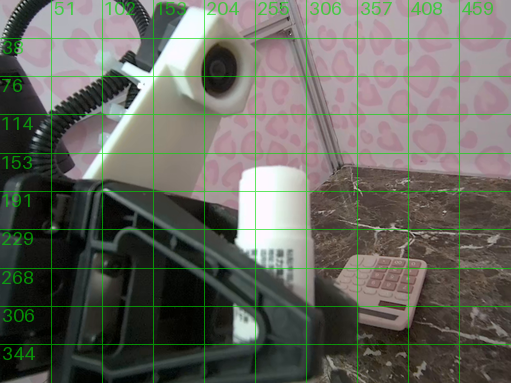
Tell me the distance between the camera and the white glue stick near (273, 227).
8.2 cm
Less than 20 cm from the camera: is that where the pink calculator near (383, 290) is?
nope
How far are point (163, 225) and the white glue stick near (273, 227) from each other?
3.2 cm
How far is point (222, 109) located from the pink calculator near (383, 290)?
35.1 cm
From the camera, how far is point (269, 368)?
6.9 cm
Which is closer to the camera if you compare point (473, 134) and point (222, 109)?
point (222, 109)
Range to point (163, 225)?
8.5 cm
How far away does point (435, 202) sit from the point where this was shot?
52.1 cm
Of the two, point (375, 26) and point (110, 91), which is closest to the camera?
point (110, 91)
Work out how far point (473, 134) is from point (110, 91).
63.3 cm
